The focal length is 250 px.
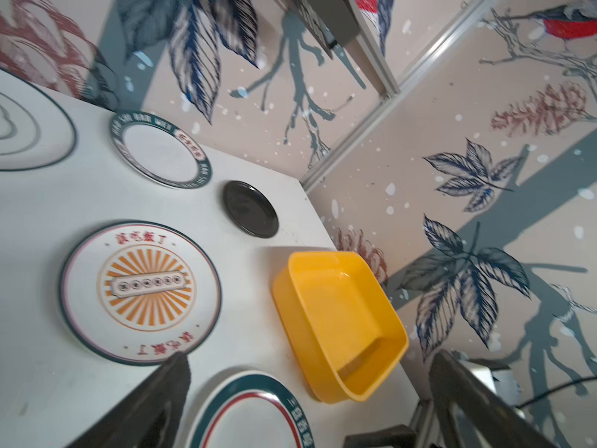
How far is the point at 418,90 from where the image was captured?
73.8cm

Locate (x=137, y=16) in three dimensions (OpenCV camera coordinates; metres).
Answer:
(-0.253, -0.305, 0.399)

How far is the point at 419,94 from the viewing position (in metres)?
0.735

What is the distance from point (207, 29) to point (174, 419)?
0.549 meters

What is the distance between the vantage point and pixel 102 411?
0.786ft

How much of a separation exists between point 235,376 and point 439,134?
28.81 inches

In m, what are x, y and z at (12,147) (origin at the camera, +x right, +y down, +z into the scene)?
(-0.339, -0.085, 0.310)

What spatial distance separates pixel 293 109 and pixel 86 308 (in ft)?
1.948

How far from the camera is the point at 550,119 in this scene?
54.5 cm

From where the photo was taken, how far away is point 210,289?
38.5 centimetres

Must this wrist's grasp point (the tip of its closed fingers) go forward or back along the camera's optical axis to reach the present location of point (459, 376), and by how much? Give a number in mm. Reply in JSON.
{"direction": "back", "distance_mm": 20}

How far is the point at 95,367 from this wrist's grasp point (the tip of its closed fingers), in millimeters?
266

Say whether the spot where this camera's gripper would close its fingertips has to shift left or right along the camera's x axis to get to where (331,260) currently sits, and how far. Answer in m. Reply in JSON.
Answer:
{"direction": "right", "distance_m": 0.078}

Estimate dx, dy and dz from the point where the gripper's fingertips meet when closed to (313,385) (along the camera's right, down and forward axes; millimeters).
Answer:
(22, 187, 302)

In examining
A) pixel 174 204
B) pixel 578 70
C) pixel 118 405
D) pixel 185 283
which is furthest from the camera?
pixel 578 70

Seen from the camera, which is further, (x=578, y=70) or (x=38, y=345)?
(x=578, y=70)

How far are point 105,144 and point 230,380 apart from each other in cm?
38.6

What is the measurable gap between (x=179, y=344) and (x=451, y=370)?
0.313 metres

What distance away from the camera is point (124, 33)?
408 millimetres

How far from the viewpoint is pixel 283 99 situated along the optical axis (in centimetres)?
64.2

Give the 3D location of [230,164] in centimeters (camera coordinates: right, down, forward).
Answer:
(-17.3, -14.3, 64.9)

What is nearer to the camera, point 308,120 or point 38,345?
point 38,345

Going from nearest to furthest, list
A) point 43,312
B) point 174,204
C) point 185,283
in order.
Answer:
point 43,312 < point 185,283 < point 174,204

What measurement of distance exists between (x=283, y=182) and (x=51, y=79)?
0.536m

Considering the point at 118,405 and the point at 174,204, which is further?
the point at 174,204

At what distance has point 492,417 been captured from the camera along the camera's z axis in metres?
0.061

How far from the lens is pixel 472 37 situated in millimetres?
657
